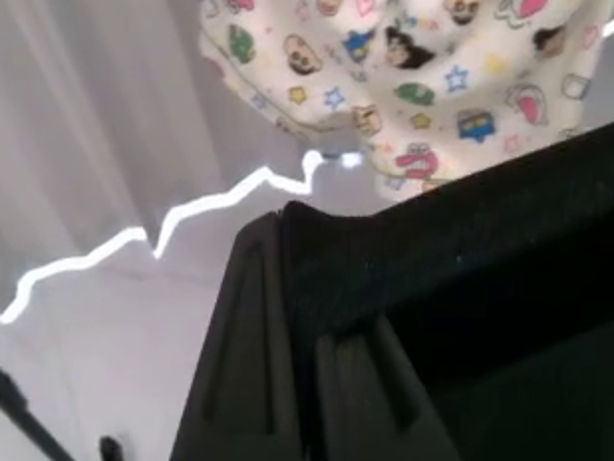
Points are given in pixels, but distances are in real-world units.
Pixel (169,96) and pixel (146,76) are 0.08m apart.
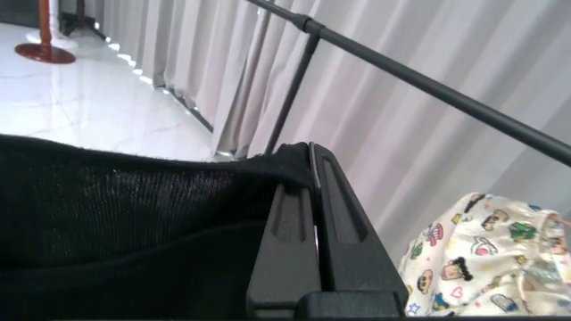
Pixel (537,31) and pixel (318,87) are 0.87m apart.
